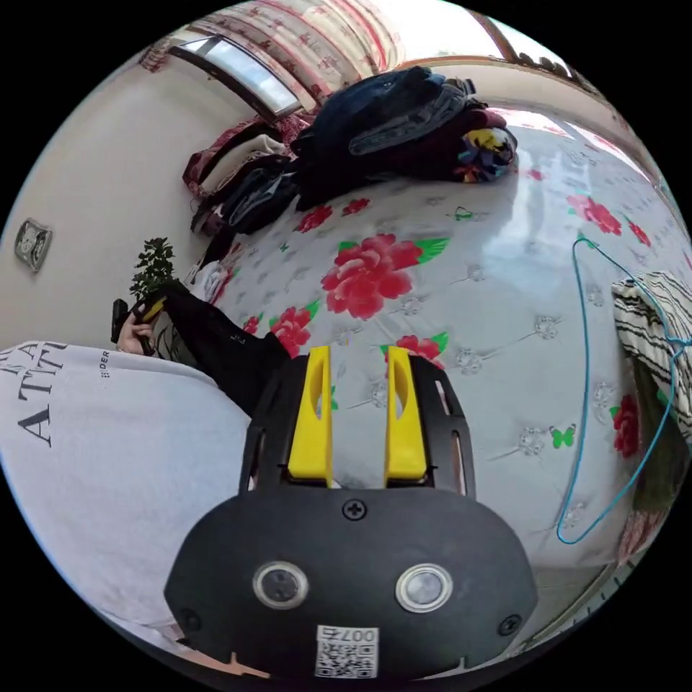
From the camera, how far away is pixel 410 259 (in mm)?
349

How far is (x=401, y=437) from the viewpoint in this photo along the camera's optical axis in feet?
0.22

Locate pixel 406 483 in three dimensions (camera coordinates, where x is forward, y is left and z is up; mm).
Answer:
(58, -20, -44)

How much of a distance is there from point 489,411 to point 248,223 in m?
1.19

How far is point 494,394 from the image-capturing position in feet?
0.69

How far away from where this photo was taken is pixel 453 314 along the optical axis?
274mm

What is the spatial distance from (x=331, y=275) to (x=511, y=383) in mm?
403

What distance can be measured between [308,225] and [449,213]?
18.90 inches

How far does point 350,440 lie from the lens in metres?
0.28

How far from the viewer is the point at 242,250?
90.6cm

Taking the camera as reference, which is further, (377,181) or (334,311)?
(377,181)

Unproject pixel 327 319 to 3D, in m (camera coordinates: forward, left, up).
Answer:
(0.400, 0.038, 0.063)

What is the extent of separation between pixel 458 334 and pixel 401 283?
0.461 ft

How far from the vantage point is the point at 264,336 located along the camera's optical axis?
0.49 metres

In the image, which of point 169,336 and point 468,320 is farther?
point 169,336

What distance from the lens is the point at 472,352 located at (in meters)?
0.24
